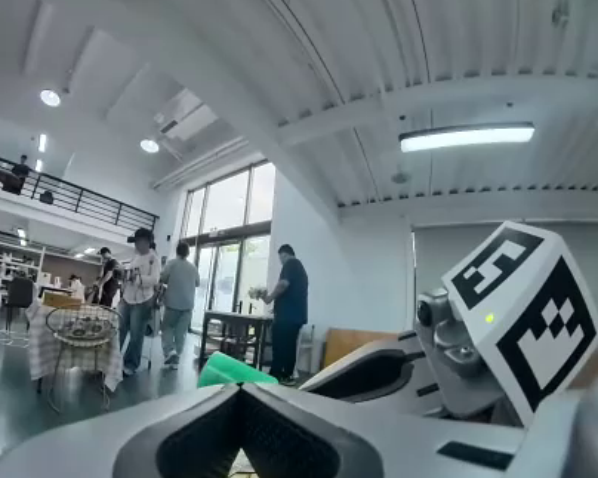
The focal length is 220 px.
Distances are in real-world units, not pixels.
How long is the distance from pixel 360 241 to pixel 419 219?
3.108ft

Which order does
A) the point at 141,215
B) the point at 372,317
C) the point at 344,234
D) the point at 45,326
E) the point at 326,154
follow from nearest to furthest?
the point at 45,326 < the point at 326,154 < the point at 372,317 < the point at 344,234 < the point at 141,215

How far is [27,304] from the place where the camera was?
4.530 ft

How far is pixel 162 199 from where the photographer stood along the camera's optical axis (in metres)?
5.896

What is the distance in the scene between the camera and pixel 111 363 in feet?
3.633

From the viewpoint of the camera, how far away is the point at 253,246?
4517mm

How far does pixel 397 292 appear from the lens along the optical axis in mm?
3203

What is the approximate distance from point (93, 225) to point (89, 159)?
1721 millimetres

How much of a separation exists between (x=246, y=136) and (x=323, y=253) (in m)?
2.275

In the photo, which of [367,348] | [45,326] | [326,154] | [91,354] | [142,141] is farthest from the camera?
[142,141]

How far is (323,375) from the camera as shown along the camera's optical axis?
16.7cm

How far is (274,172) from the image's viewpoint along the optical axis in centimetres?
488.9

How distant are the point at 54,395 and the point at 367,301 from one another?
12.158 feet

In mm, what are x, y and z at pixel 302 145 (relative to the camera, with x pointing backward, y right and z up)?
(-2499, 68, 1030)

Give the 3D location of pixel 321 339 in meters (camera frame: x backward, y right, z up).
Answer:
(-3.279, 0.405, -1.518)

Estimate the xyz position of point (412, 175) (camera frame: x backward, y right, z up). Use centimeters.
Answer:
(-290.1, 146.0, 82.6)

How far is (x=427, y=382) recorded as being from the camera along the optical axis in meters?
0.113

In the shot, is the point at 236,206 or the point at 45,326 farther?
the point at 236,206

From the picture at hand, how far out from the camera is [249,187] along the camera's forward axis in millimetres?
4997

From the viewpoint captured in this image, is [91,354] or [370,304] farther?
[370,304]

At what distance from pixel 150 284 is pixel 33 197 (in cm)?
472.2

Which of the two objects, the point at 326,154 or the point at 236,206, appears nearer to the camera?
the point at 326,154

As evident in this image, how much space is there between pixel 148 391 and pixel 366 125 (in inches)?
124.72
